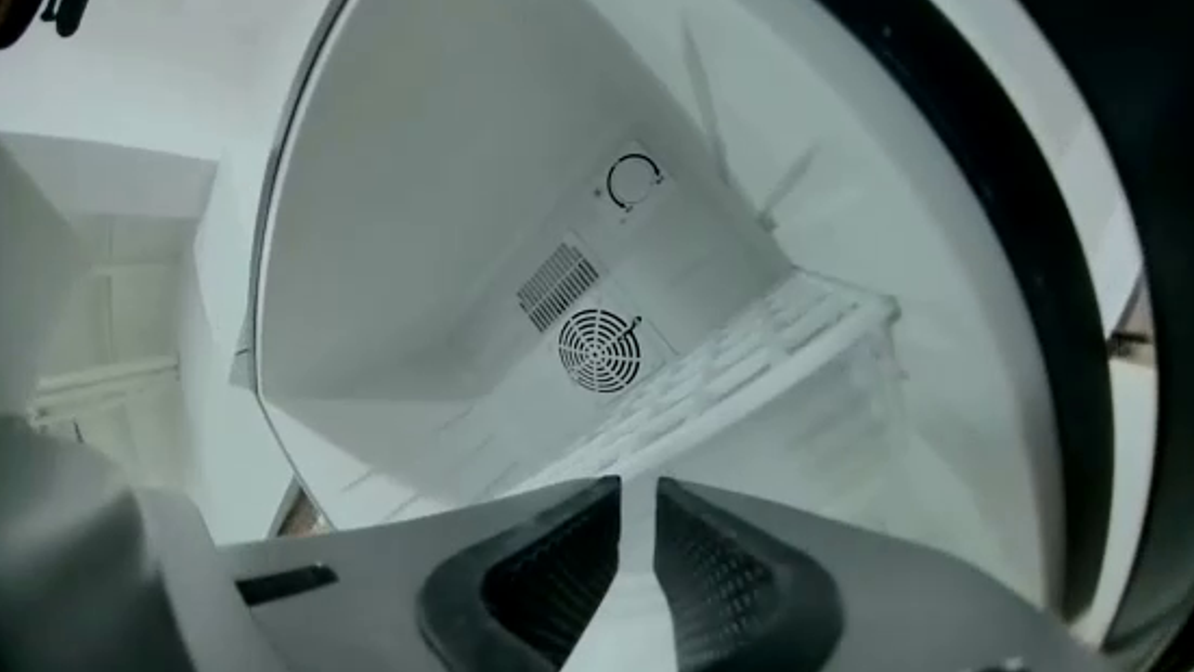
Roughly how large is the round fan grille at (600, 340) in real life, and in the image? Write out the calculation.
Physical span ≈ 7.9 cm
Opposite edges: (600, 308), (600, 393)
Span in the image = 393 - 308 = 85 px
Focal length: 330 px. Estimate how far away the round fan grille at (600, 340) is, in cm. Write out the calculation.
Distance = focal length × physical span / span in the image = 330 × 7.9 / 85 = 30.7 cm
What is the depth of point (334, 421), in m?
0.221
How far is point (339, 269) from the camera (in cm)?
16.2
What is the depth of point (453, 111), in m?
0.134
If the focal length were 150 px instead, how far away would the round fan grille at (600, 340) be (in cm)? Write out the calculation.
Distance = focal length × physical span / span in the image = 150 × 7.9 / 85 = 13.9 cm
